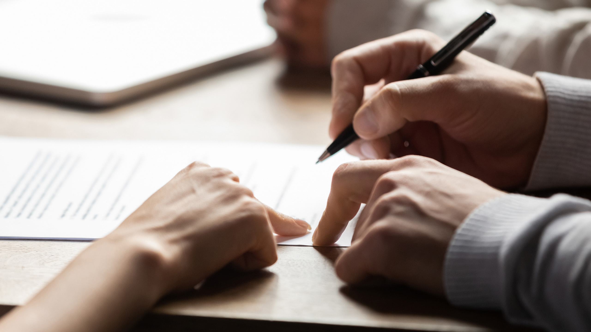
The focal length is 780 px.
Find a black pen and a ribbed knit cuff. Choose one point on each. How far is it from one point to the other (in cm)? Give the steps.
Black pen: at (424, 72), depth ~ 51.2 cm
Ribbed knit cuff: at (484, 251), depth ~ 37.3 cm
Gap across the image ~ 10.3 cm
Depth gap = 51.2 - 37.3 = 13.9 cm
Straight-line distance = sqrt(gap across the image**2 + depth gap**2) = sqrt(10.3**2 + 13.9**2) = 17.3 cm
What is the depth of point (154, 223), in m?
0.404
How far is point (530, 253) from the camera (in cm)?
37.2
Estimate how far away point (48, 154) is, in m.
0.555
